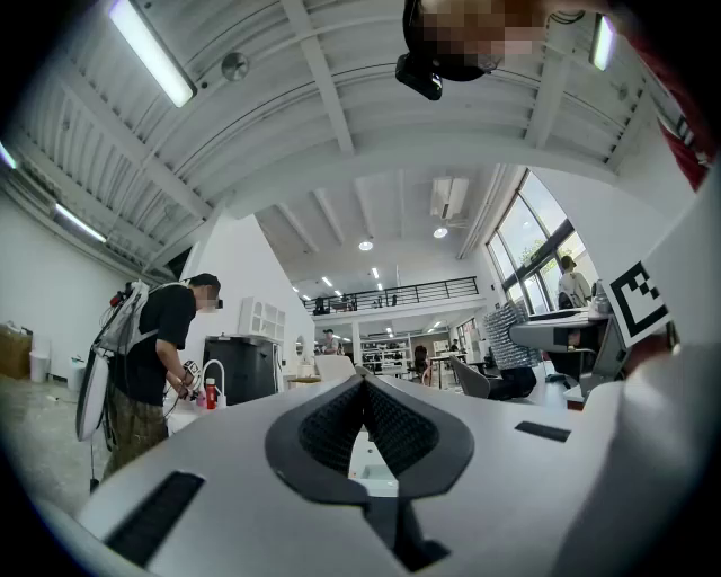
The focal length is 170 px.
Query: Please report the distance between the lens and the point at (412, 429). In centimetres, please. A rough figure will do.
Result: 6
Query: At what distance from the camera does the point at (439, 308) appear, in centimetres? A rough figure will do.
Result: 540
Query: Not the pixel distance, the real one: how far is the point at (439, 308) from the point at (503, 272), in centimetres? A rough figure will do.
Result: 231
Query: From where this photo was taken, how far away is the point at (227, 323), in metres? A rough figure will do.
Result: 2.11
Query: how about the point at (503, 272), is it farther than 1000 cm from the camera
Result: No
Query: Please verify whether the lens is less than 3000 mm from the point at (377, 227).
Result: No
